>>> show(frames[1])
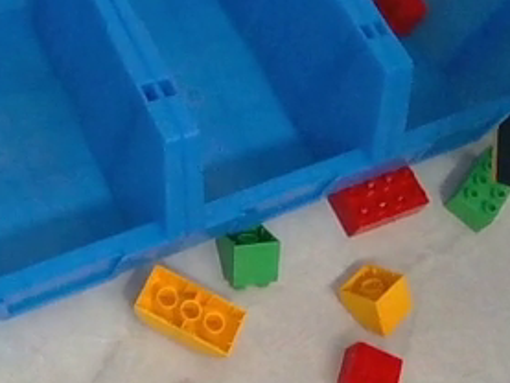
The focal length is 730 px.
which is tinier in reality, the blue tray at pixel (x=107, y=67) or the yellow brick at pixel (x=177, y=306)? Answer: the yellow brick
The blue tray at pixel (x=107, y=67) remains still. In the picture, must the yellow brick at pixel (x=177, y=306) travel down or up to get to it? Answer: up
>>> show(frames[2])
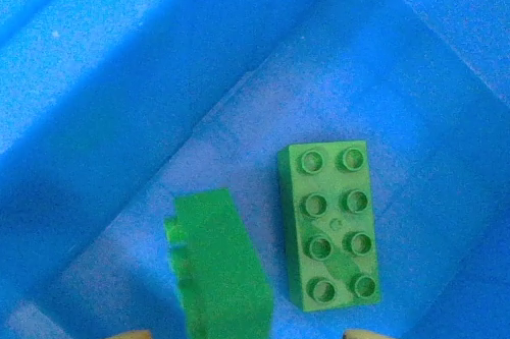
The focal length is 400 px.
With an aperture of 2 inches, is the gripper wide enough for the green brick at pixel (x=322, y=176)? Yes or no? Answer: yes
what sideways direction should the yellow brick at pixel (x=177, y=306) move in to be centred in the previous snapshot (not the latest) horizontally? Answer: right
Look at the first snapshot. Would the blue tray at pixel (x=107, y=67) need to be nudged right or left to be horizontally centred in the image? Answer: right
